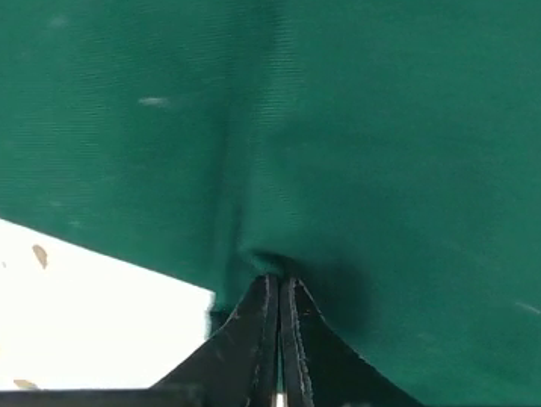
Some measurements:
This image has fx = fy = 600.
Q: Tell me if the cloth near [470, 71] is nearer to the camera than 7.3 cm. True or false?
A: False
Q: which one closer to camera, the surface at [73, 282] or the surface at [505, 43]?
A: Should be the surface at [505, 43].
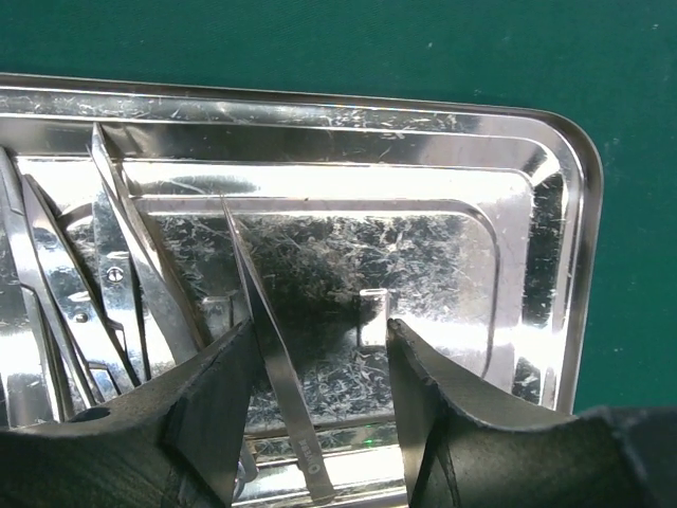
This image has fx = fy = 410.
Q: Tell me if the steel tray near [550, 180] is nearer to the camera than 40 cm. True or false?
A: True
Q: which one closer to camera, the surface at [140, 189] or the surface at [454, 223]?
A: Should be the surface at [140, 189].
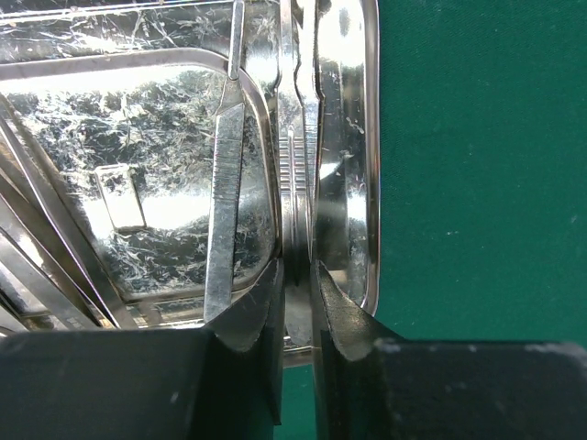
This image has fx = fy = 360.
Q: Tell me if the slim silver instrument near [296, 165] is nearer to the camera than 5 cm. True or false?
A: False
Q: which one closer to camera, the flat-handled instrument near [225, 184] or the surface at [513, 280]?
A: Should be the flat-handled instrument near [225, 184].
